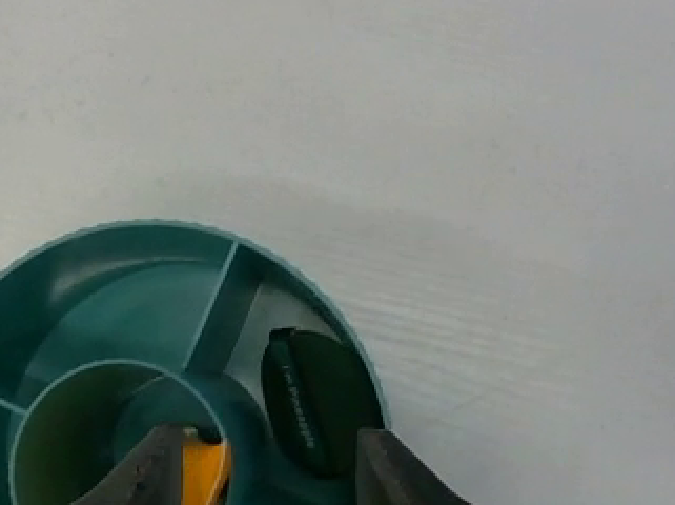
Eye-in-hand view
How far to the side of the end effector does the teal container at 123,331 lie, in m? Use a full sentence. The lateral shift required before the jaws line up with the teal container at 123,331 is 0.057 metres to the left.
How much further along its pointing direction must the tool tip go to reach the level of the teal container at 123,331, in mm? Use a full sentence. The gripper's remaining advance to be level with the teal container at 123,331 is 131 millimetres.
